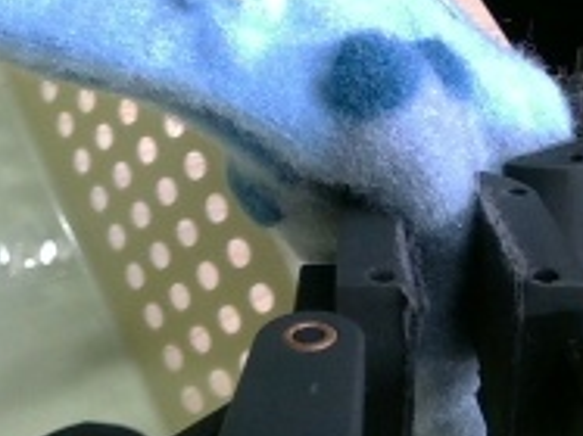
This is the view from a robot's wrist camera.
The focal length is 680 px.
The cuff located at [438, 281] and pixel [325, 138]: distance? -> 26mm
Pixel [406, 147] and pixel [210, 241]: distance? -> 124mm
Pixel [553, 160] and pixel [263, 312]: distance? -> 116mm
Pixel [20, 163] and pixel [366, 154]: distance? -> 195mm
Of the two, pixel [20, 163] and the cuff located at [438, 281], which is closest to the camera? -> the cuff located at [438, 281]
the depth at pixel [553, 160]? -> 100mm
